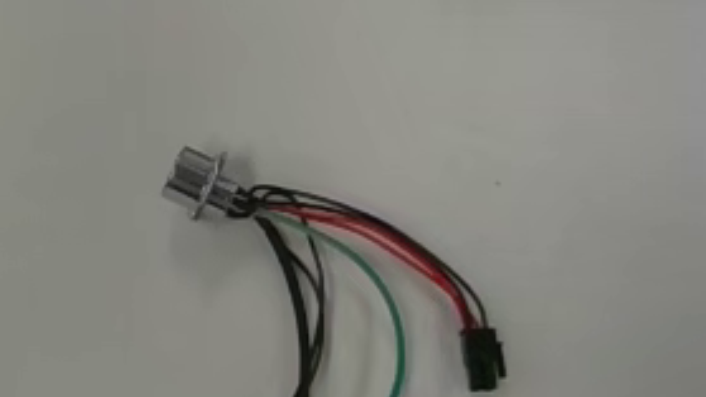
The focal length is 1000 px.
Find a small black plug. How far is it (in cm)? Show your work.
Pixel: (482, 357)
Endpoints: (479, 328), (488, 391)
Apparent size = sqrt((488 - 479)^2 + (391 - 328)^2) = 64 px
True size: about 2.6 cm
Depth = focal length * true size / apparent size = 1000 * 2.6 / 64 = 40.6 cm
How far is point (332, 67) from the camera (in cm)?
50.5
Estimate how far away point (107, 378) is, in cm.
44.4
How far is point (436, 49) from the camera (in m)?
0.503
